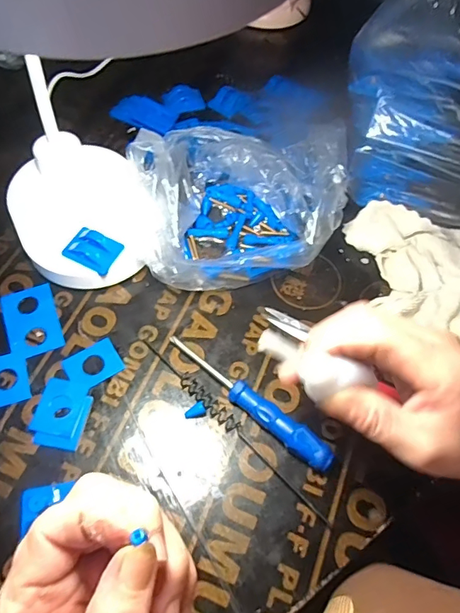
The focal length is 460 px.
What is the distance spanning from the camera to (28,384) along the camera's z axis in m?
0.355

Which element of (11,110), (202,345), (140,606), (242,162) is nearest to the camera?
(140,606)

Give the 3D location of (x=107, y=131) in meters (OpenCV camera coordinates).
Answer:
(-0.134, -0.193, 0.504)

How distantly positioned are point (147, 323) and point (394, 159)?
26.6 cm

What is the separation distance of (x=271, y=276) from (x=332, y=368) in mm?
188

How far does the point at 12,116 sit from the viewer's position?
0.492m

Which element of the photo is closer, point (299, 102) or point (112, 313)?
point (112, 313)

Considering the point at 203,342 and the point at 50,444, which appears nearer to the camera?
the point at 50,444

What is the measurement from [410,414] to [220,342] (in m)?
0.177

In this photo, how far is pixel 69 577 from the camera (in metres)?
0.185

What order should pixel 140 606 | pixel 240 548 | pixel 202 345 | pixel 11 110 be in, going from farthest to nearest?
pixel 11 110, pixel 202 345, pixel 240 548, pixel 140 606

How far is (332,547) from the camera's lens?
1.010 feet

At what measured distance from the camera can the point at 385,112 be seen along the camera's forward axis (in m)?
0.402

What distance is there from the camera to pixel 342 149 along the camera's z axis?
38.5 centimetres

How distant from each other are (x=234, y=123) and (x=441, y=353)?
37.8 cm

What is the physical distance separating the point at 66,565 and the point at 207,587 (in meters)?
0.146

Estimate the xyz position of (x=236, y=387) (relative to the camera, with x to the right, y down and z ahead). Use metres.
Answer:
(0.005, 0.062, 0.348)

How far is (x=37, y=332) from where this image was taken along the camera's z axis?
378 millimetres

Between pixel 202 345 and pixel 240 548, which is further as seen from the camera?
pixel 202 345

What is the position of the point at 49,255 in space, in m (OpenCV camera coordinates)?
(-0.153, -0.044, 0.389)

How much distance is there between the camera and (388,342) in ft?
0.749

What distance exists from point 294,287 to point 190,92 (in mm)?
281

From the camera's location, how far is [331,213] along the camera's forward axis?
0.387 metres
